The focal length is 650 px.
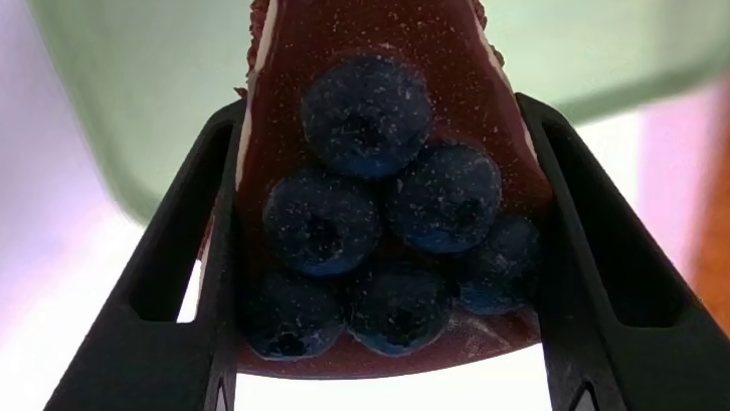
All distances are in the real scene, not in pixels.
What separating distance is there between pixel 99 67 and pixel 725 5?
0.253 meters

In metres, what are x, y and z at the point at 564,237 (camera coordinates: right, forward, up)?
(0.029, 0.098, -0.005)

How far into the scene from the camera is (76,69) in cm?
20.6

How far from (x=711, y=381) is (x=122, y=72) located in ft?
0.629

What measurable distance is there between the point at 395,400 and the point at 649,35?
217 mm

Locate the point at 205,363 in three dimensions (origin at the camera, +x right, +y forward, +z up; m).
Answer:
(-0.020, 0.080, -0.019)

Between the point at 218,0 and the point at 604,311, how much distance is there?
16.9 cm

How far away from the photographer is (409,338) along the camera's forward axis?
104 millimetres

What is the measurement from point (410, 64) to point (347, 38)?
10mm

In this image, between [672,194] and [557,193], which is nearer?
[557,193]

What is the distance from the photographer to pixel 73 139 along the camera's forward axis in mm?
220

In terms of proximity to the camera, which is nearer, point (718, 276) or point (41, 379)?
point (41, 379)

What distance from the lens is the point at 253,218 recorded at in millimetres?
103

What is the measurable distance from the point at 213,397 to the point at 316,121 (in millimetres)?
39

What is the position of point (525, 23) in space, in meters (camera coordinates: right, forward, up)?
(0.063, 0.256, 0.072)

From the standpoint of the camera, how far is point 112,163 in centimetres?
22.8

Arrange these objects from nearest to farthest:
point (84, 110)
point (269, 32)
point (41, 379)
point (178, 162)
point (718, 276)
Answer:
1. point (269, 32)
2. point (84, 110)
3. point (178, 162)
4. point (41, 379)
5. point (718, 276)

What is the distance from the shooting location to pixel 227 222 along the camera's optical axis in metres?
0.102

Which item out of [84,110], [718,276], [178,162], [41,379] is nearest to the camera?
[84,110]

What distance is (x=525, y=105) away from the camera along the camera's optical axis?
0.123 metres

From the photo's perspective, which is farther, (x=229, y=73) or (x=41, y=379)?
(x=41, y=379)

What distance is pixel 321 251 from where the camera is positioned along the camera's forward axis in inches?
3.82

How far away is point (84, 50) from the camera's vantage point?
0.670ft
